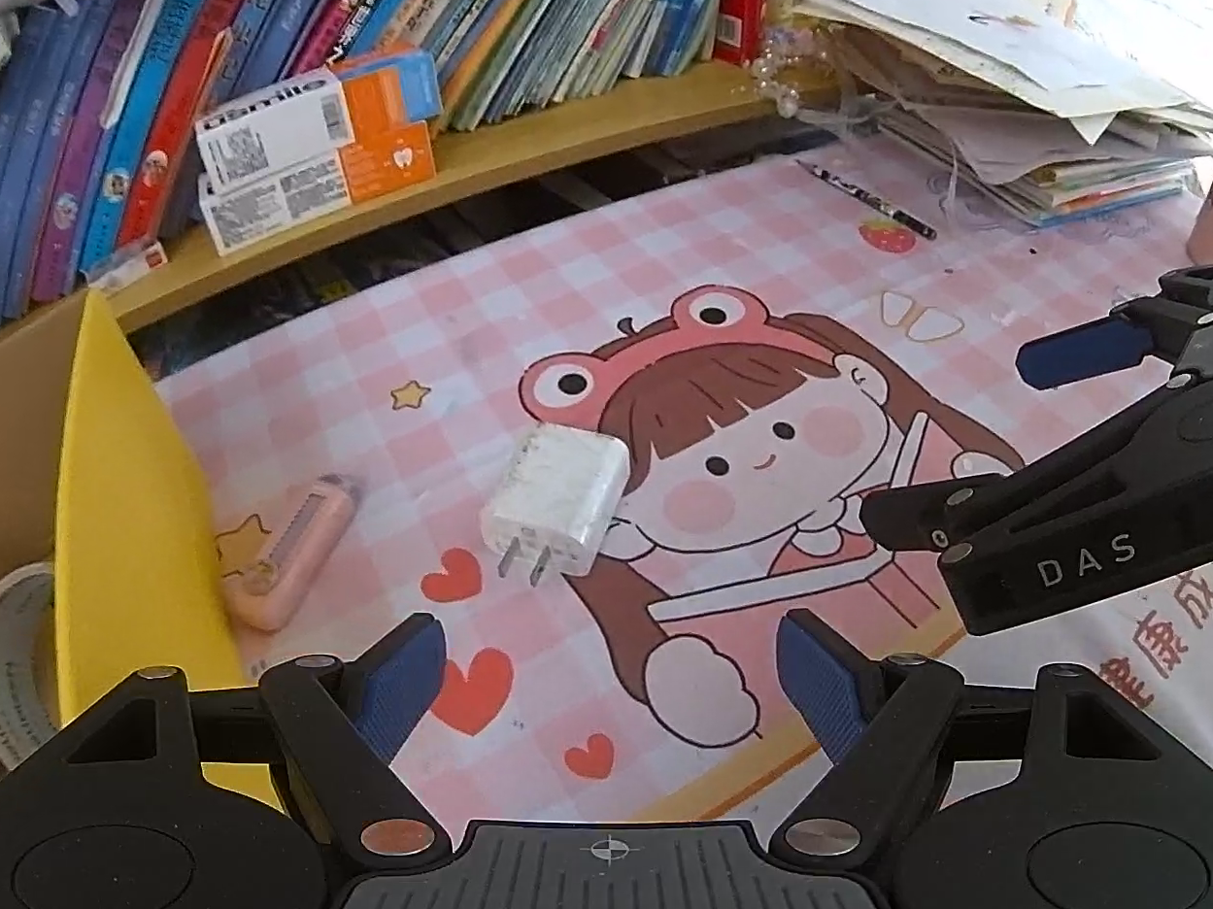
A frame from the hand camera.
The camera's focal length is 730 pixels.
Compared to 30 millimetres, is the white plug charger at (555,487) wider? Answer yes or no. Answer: Yes
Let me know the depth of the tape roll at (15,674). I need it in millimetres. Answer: Roughly 193 millimetres
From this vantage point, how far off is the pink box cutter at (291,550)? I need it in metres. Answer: Roughly 0.272 metres
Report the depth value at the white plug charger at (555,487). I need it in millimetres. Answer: Roughly 272 millimetres
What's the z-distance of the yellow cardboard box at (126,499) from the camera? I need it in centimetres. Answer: Roughly 20.2 centimetres
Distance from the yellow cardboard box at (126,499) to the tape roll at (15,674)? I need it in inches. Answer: Roughly 3.7 inches
